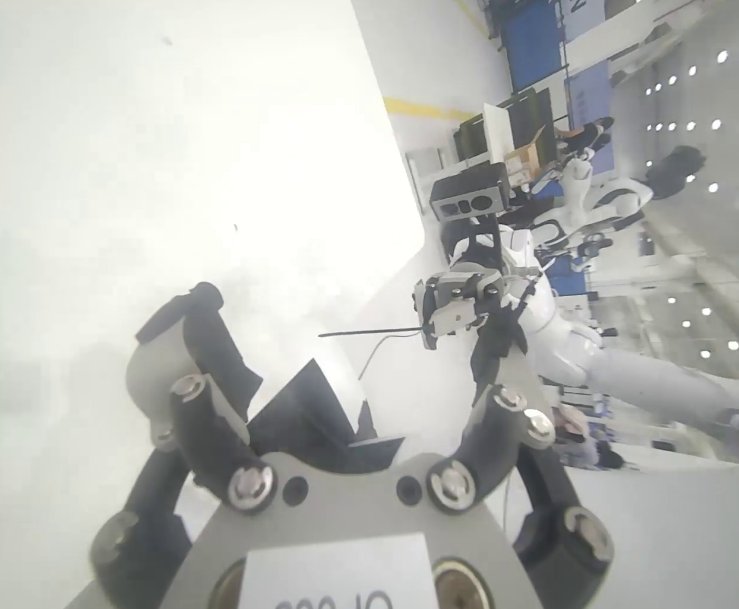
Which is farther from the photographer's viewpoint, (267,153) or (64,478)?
(267,153)

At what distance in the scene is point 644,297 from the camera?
506.0cm

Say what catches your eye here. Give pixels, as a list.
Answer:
- thin black zip tie (368, 332)

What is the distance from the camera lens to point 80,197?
0.218 meters

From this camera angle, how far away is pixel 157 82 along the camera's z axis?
27.0 cm

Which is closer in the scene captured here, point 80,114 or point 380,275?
point 80,114

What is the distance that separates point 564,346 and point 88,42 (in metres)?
0.758

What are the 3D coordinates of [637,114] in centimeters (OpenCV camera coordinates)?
(531.7, -379.1, 547.6)

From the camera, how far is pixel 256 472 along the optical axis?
0.192 ft

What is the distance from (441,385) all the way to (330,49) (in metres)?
2.191

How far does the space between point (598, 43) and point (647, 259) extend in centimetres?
423.9

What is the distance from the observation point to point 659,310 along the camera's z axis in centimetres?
487.1

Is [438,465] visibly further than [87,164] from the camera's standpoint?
No

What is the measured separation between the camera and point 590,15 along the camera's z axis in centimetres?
483.8

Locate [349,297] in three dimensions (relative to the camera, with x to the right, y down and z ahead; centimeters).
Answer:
(-3.8, -1.2, 48.1)

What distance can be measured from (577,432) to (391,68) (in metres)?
3.907

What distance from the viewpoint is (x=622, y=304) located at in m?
5.107

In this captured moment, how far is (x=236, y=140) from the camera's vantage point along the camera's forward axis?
334 mm
